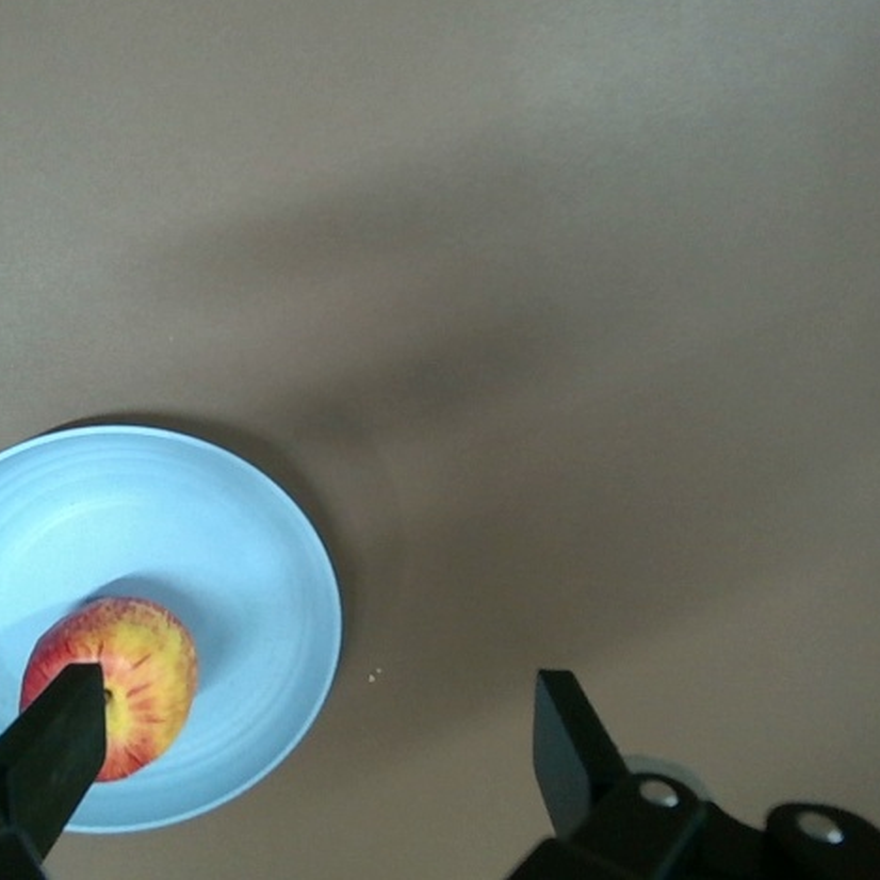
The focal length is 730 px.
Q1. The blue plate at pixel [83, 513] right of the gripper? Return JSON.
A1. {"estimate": false}

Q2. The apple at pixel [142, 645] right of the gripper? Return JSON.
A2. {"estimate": false}

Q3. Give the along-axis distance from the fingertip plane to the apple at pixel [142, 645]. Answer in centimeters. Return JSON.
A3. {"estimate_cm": 12.7}

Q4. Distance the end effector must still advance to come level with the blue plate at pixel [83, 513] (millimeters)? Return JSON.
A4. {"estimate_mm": 169}

